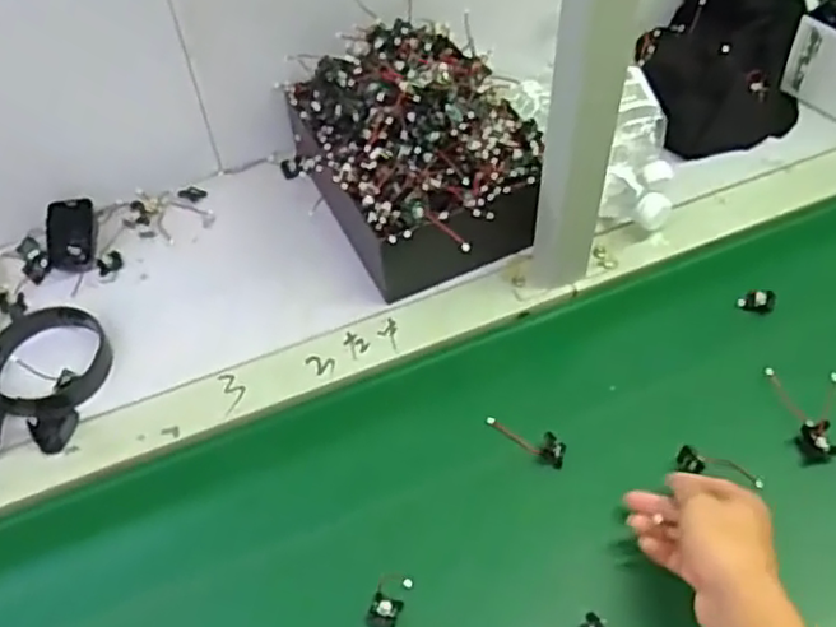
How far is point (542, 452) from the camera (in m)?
0.65
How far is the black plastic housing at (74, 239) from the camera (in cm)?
78.7
